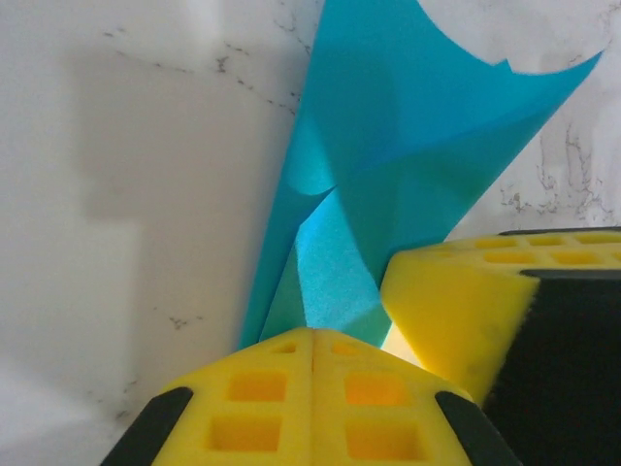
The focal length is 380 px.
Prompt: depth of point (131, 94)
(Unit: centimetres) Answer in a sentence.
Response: Measured from the camera, point (131, 94) is 6.6 cm away.

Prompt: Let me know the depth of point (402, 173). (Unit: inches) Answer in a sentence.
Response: Point (402, 173) sits 4.0 in from the camera.

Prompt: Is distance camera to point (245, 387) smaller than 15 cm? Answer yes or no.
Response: Yes.

